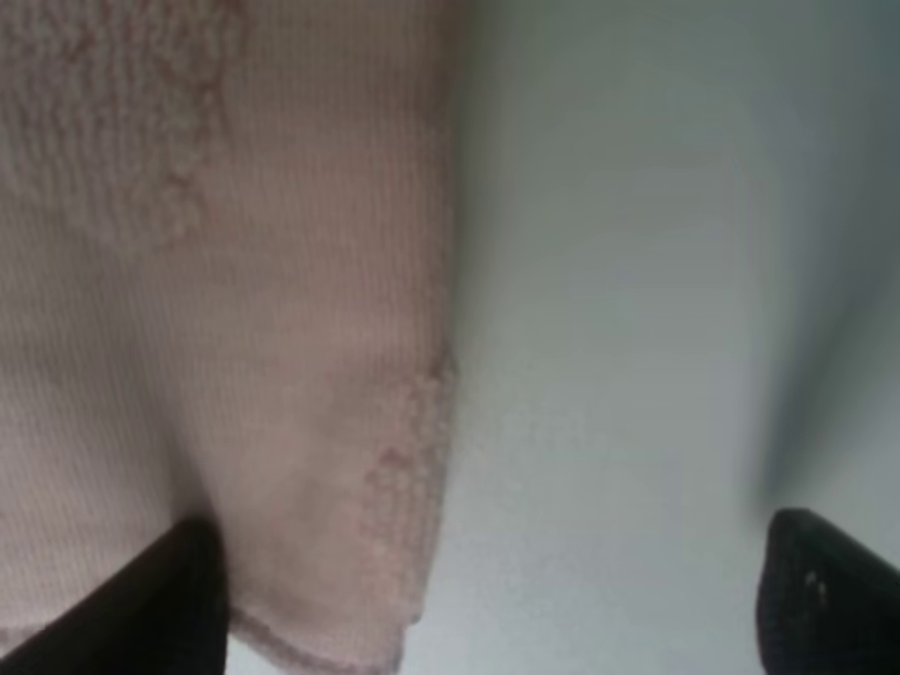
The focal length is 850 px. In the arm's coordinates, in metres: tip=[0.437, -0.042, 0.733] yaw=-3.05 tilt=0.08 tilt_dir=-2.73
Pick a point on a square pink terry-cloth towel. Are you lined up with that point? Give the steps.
Square pink terry-cloth towel: pixel (227, 176)
Spot straight below the gripper: (481, 551)
Gap right in the picture ≈ -0.028 m
Gap up in the picture ≈ 0.057 m
Picture right, in the arm's axes = (cos(yaw), sin(yaw)) = (cos(-3.05), sin(-3.05)) = (-0.996, -0.091)
Picture up, in the arm's axes = (-sin(yaw), cos(yaw)) = (0.091, -0.996)
Move = gap right × picture right + gap up × picture up = -0.028 × (-0.996, -0.091) + 0.057 × (0.091, -0.996) = (0.033, -0.054) m
Target = tip + move = (0.437, -0.042) + (0.033, -0.054) = (0.470, -0.096) m
Length of the move = √(0.033² + (-0.054)²) = 0.063 m
Lined up (within 0.02 m)? 0.063 ≥ 0.02, so no
